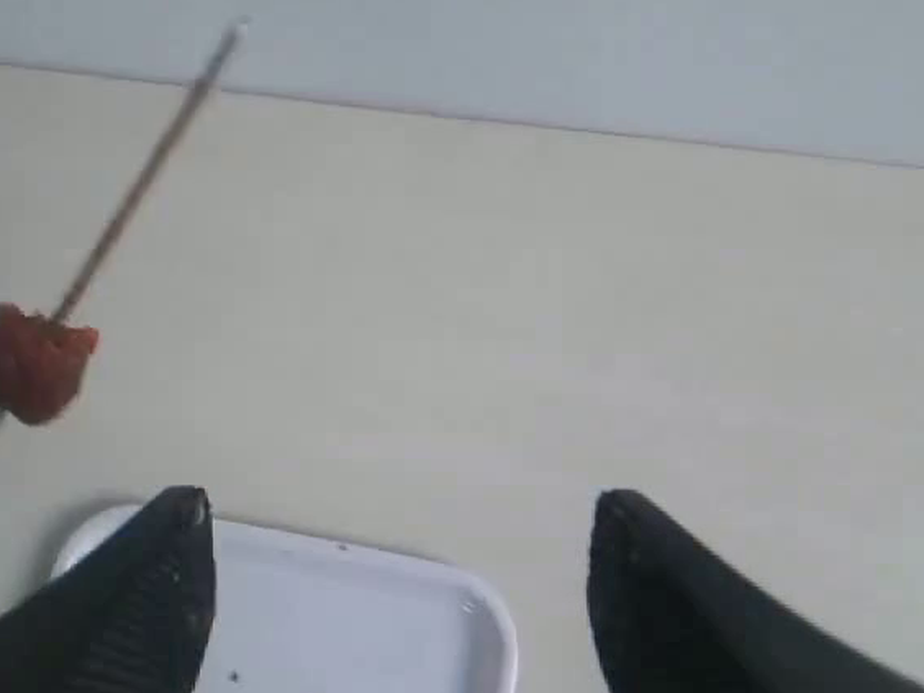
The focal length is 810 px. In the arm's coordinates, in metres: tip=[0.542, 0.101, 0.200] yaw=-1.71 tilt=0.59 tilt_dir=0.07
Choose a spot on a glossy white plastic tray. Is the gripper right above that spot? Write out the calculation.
Glossy white plastic tray: at (344, 644)
Spot straight below the gripper: (461, 517)
Gap right in the picture ≈ -0.047 m
Gap up in the picture ≈ -0.051 m
Picture right, in the arm's axes = (cos(yaw), sin(yaw)) = (cos(-1.71), sin(-1.71)) = (-0.139, -0.990)
Picture up, in the arm's axes = (-sin(yaw), cos(yaw)) = (0.990, -0.139)
Move = gap right × picture right + gap up × picture up = -0.047 × (-0.139, -0.990) + (-0.051) × (0.990, -0.139) = (-0.044, 0.054) m
Goal = tip + move = (0.542, 0.101) + (-0.044, 0.054) = (0.498, 0.155) m
Length of the move = √((-0.044)² + 0.054²) = 0.070 m
Lined up (within 0.02 m)? 0.070 ≥ 0.02, so no
